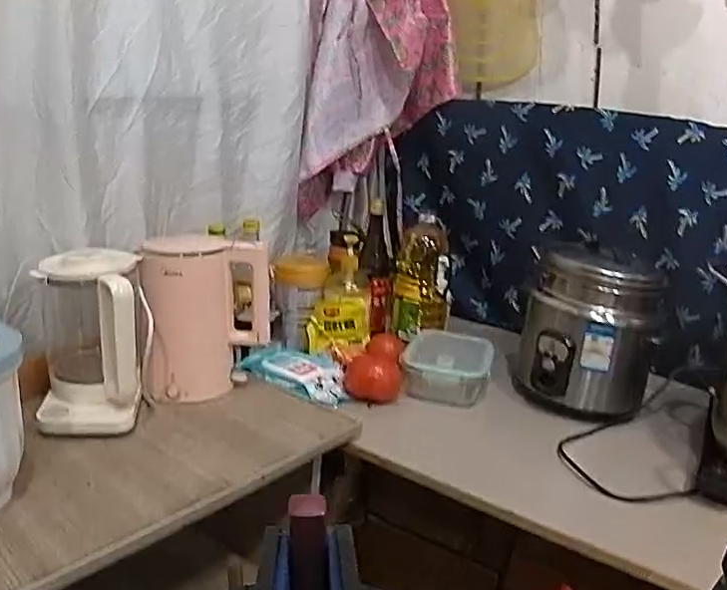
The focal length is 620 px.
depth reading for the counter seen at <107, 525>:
56.9 cm
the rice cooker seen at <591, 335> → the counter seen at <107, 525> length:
74.7 cm
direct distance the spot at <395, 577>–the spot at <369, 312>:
48.0 cm
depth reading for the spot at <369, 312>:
110.1 cm
